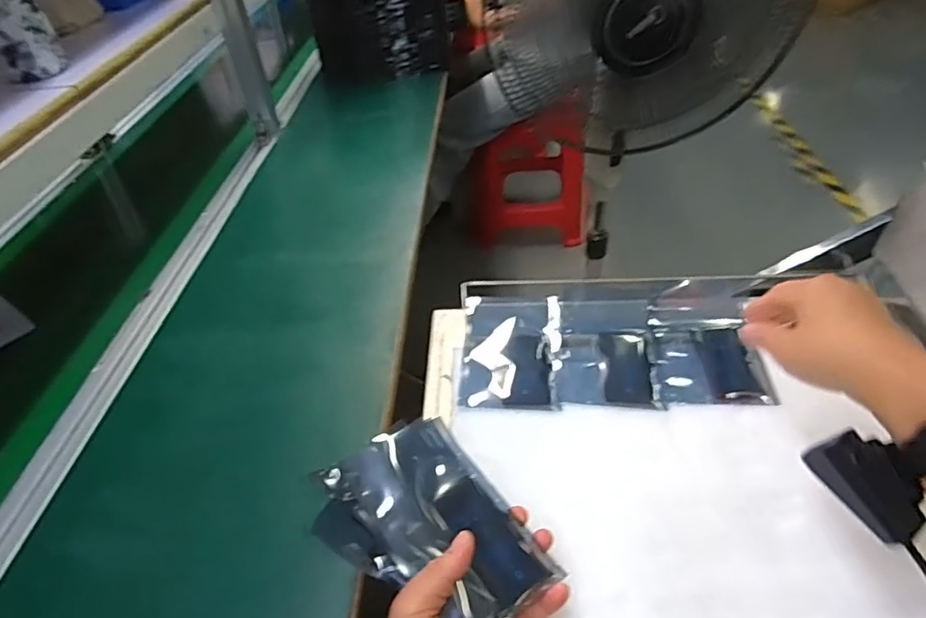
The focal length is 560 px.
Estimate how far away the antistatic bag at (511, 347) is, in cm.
57.3
